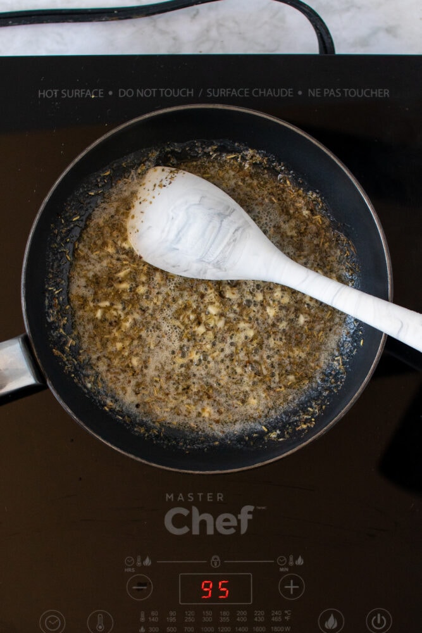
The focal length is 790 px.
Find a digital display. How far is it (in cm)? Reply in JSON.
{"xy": [215, 589], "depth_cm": 45.5}
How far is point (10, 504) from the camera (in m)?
0.460
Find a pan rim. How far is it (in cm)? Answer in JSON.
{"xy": [248, 113], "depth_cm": 44.0}
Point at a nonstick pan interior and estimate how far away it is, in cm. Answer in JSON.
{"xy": [186, 131], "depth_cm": 46.4}
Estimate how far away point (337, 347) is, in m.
0.481
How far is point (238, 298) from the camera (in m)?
0.476
